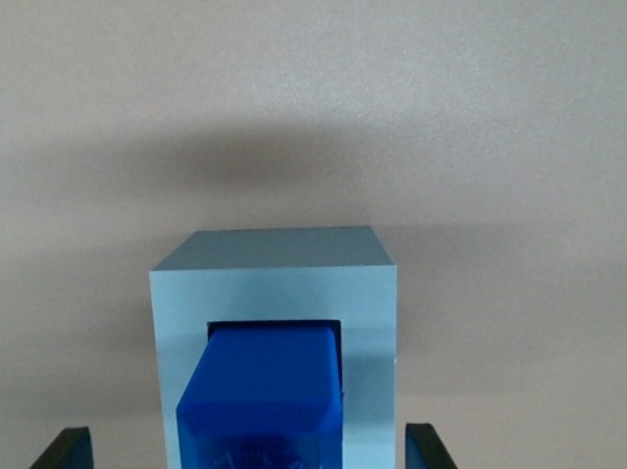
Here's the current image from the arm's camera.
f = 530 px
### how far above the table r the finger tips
~0.126 m

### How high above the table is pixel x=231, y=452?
~0.141 m

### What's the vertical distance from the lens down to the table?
~0.268 m

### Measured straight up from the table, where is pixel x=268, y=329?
~0.082 m

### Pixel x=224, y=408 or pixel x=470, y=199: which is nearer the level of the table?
pixel x=470, y=199

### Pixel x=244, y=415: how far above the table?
~0.137 m

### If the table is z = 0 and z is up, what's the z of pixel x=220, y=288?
~0.079 m

